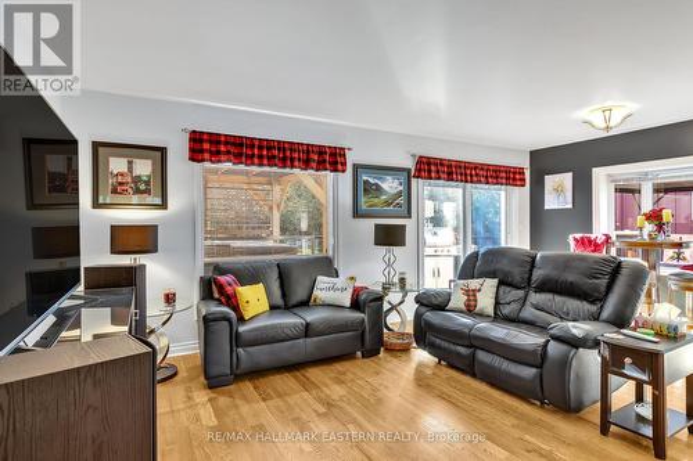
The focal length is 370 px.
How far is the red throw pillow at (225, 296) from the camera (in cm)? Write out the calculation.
Endpoints: (233, 276), (236, 315)
Physical size: about 34.9 cm
Size in pixels = sqrt((236 - 233)^2 + (315 - 276)^2) = 39 px
Depth = focal length * physical size / size in pixels = 370 * 34.9 / 39 = 331.1 cm
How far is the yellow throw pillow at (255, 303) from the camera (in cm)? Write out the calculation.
Endpoints: (242, 286), (251, 319)
Physical size: about 30.5 cm
Size in pixels = sqrt((251 - 242)^2 + (319 - 286)^2) = 34 px
Depth = focal length * physical size / size in pixels = 370 * 30.5 / 34 = 331.9 cm
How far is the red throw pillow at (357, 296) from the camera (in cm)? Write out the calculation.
Endpoints: (364, 285), (350, 305)
Physical size: about 24.6 cm
Size in pixels = sqrt((364 - 350)^2 + (305 - 285)^2) = 24 px
Depth = focal length * physical size / size in pixels = 370 * 24.6 / 24 = 379.2 cm
